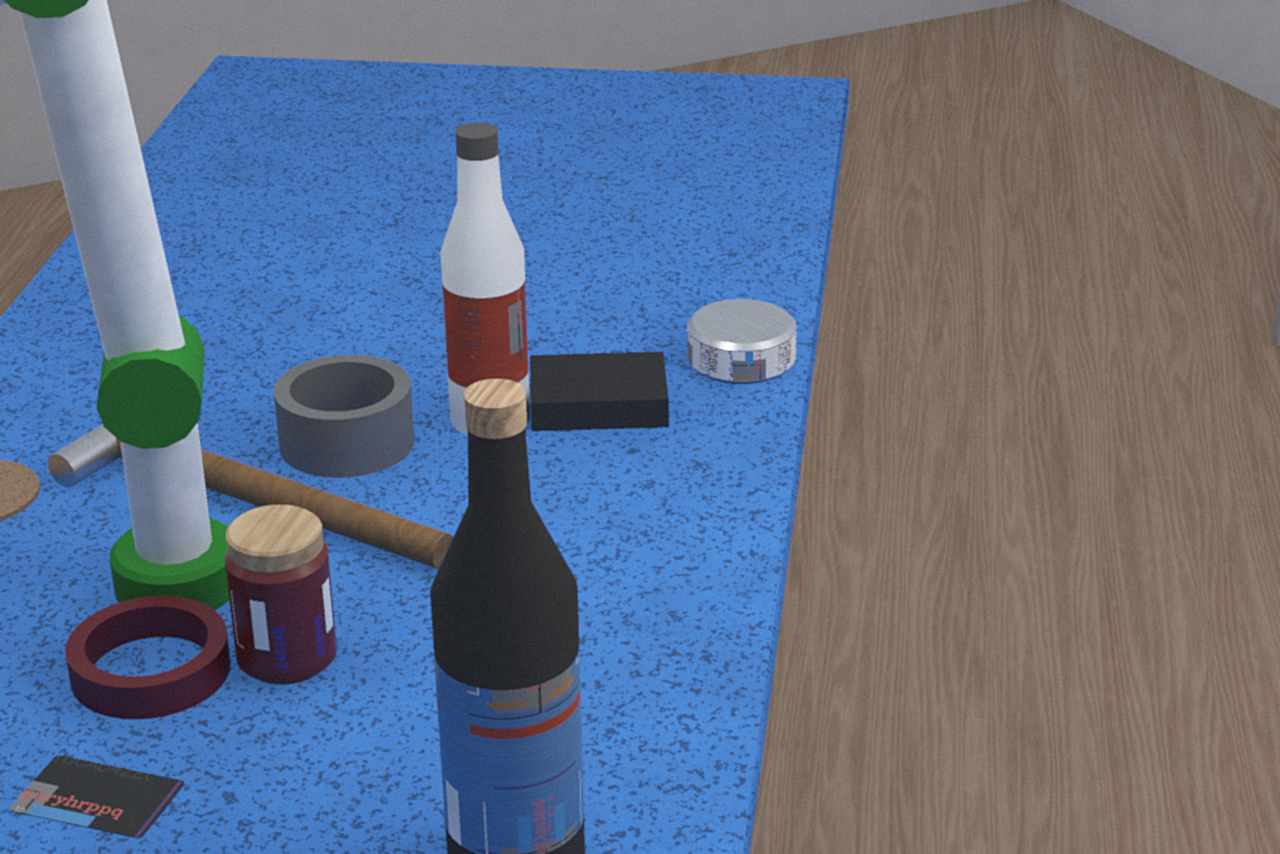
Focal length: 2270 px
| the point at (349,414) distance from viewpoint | 161 cm |
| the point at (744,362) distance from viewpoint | 173 cm |
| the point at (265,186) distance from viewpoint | 209 cm |
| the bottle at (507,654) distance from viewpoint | 114 cm |
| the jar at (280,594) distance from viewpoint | 137 cm |
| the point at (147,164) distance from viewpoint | 214 cm |
